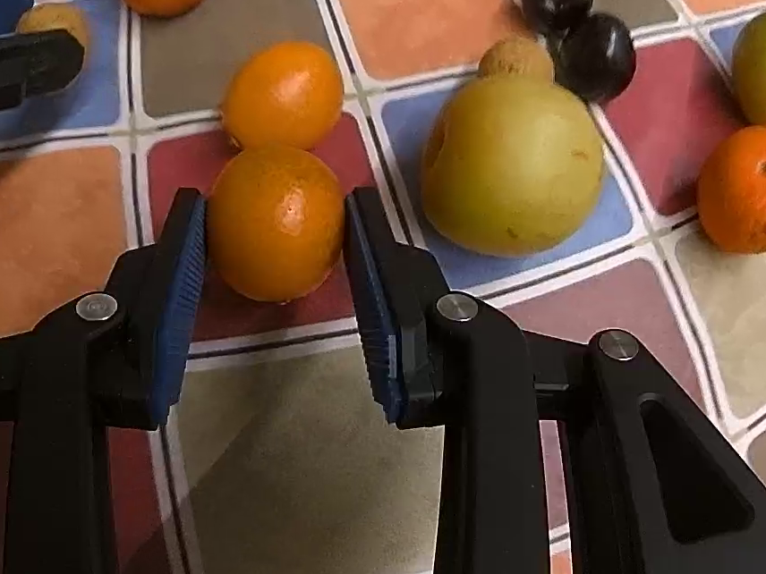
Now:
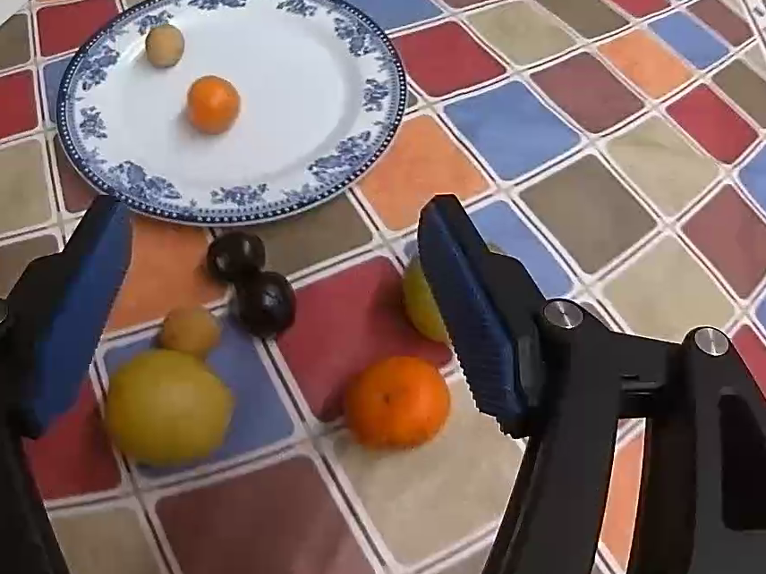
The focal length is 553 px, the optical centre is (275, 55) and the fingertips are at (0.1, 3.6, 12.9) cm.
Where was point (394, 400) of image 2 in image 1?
out of view
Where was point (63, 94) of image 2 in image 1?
out of view
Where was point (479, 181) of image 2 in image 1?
out of view
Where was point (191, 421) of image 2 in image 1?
[582, 164]
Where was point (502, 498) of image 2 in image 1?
out of view
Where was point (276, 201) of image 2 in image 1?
out of view
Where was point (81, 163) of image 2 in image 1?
out of view
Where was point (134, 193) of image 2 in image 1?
out of view
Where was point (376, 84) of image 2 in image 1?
out of view
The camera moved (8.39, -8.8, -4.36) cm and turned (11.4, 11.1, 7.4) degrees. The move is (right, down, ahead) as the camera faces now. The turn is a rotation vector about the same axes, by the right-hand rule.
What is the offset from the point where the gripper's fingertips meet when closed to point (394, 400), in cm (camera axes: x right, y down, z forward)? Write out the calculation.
Same point in image 1: out of view, so can't triangulate
Depth by eye ≈ 17.3 cm
Right of the camera ≈ 4.4 cm
Down from the camera ≈ 12.8 cm
From the fingertips = (right, down, depth) − fingertips = (4.4, 12.8, 17.3) − (0.1, 3.6, 12.9) = (4.3, 9.2, 4.4) cm
If I closed now, would that point be between the fingertips? no
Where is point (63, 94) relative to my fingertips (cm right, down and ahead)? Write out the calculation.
Same point in image 1: out of view, so can't triangulate
Depth by eye ≈ 33.7 cm
Right of the camera ≈ -13.6 cm
Down from the camera ≈ 2.5 cm
From the fingertips = (right, down, depth) − fingertips = (-13.6, 2.5, 33.7) − (0.1, 3.6, 12.9) = (-13.7, -1.1, 20.8) cm
If I closed now, would that point be between the fingertips? no
